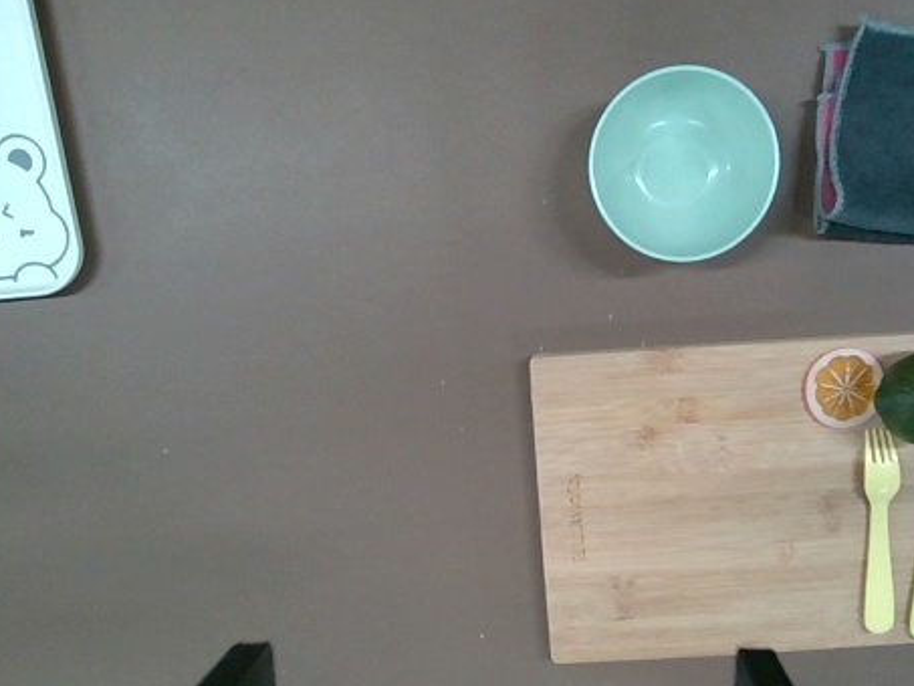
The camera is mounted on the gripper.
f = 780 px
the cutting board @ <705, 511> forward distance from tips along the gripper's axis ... 16 inches
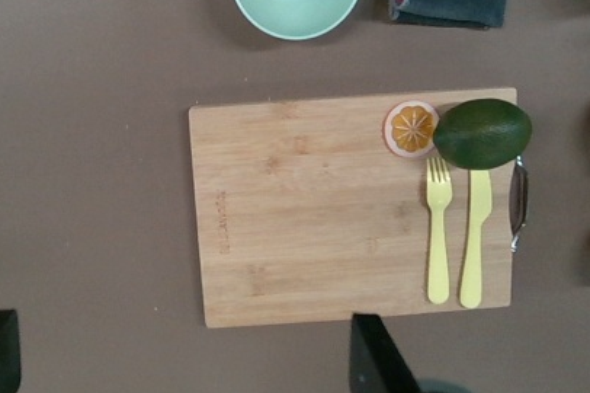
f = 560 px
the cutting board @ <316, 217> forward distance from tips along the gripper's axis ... 16 inches
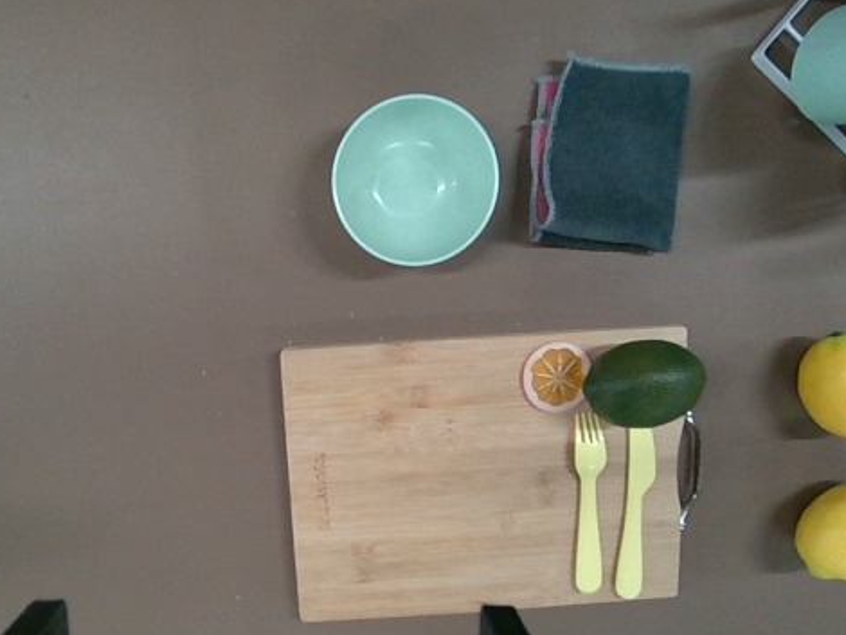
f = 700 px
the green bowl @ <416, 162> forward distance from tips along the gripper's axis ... 15 inches
